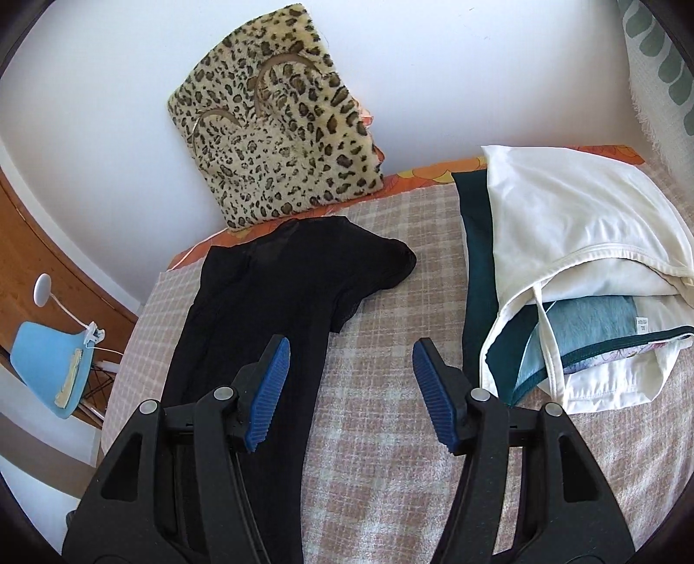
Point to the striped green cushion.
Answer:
(659, 57)

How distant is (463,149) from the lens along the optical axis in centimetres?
41.5

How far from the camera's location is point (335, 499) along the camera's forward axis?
0.528 ft

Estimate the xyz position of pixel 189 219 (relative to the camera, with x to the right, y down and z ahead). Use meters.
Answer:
(-0.483, -0.165, 0.699)

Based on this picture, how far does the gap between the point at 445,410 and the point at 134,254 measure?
1.383m

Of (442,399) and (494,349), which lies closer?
(442,399)

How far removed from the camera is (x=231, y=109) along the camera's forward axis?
14.87 inches

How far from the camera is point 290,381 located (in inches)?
9.47

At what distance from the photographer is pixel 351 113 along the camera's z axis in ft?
1.107

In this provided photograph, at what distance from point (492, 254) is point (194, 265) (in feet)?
2.025

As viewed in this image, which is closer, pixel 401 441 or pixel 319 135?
pixel 401 441

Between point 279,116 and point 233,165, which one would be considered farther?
point 233,165

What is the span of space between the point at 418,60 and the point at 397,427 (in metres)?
0.484

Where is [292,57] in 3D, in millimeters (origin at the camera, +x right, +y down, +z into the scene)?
(-81, -315, 289)

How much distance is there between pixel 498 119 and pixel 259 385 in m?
0.500

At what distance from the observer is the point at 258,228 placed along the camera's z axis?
0.512 metres

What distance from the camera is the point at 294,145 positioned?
0.399 meters

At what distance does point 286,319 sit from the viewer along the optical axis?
0.295 metres
